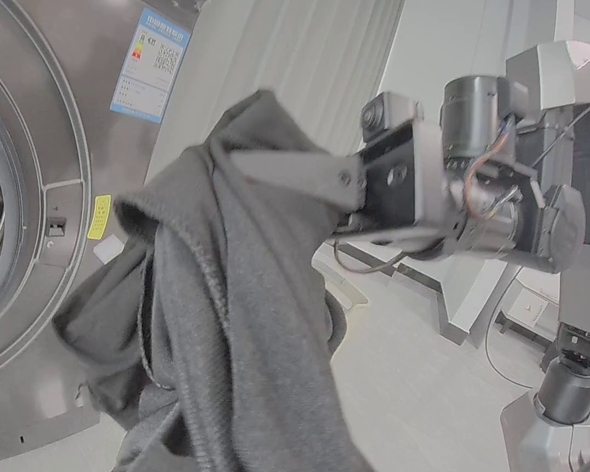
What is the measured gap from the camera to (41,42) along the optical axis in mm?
139

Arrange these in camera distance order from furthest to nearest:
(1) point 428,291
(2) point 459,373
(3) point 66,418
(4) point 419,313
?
(1) point 428,291
(4) point 419,313
(2) point 459,373
(3) point 66,418

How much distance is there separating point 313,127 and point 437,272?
1.786 metres

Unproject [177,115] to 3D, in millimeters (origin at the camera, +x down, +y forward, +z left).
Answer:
(-382, 796, 368)

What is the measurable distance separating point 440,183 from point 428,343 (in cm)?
161.1

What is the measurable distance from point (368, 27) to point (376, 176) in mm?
2010

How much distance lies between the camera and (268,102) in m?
0.126

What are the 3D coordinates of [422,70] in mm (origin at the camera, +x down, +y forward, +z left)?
(-1392, 2169, -1167)

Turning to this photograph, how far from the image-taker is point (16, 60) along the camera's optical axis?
0.432 feet

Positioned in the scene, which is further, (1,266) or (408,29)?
(408,29)

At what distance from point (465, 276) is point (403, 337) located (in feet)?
2.329

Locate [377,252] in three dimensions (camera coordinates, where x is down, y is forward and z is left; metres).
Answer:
(0.142, 2.409, -0.693)

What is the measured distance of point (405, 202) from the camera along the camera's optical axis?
12.0 centimetres

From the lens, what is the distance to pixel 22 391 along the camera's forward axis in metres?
0.257

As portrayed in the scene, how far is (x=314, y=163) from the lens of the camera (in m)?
0.135

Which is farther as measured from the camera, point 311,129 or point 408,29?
point 408,29

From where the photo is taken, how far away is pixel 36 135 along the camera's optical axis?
180 millimetres

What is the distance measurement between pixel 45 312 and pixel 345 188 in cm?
36.0

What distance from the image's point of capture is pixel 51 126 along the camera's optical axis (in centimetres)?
18.6

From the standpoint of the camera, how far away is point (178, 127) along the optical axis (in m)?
0.813

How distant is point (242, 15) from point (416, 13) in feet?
7.366

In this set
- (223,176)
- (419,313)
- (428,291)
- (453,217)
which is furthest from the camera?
(428,291)

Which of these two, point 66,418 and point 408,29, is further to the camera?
point 408,29
